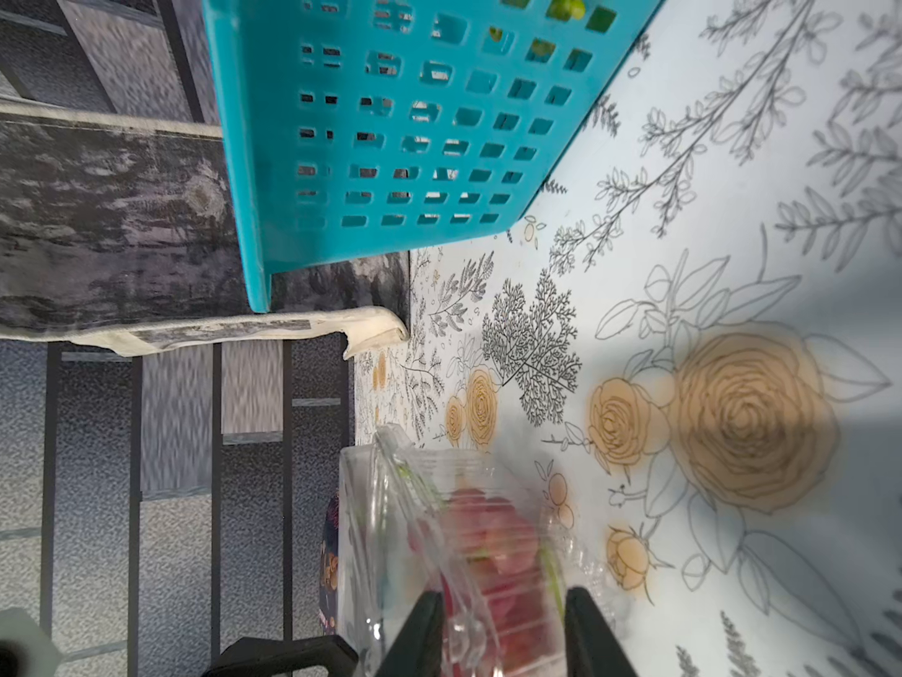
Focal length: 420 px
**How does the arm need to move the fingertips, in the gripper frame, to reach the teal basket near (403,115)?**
Left 2.7 cm, up 9.6 cm and forward 6.9 cm.

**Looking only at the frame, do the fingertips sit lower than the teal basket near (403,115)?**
Yes.

